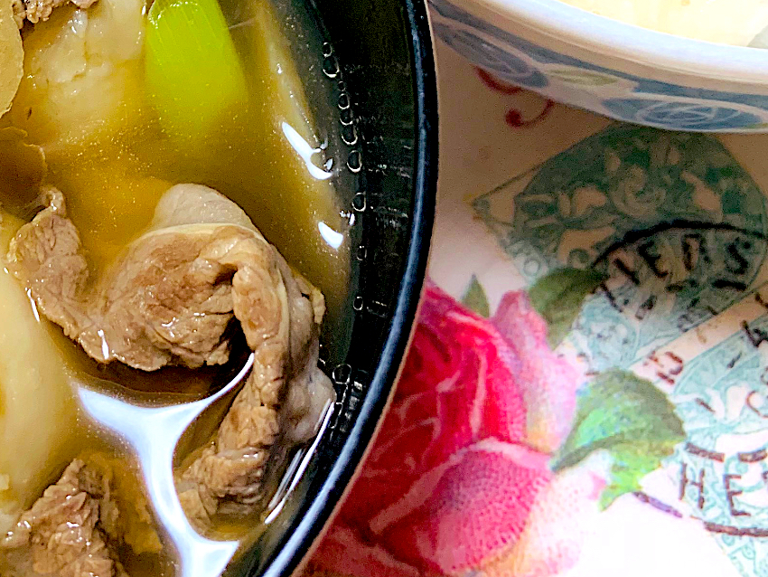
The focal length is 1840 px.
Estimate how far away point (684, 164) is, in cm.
23.1
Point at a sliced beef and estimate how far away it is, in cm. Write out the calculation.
Position in the image: (192, 326)
Edges: (54, 190), (307, 438)
Size in pixels = √((307 − 54)² + (438 − 190)²) = 354 px
Actual size ≈ 3.6 cm
Distance from the camera = focal length × actual size / size in pixels = 1840 × 3.6 / 354 = 18.7 cm
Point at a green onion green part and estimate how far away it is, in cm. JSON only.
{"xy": [192, 59], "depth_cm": 20.4}
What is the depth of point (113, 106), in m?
0.20
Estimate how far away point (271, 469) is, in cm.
18.2
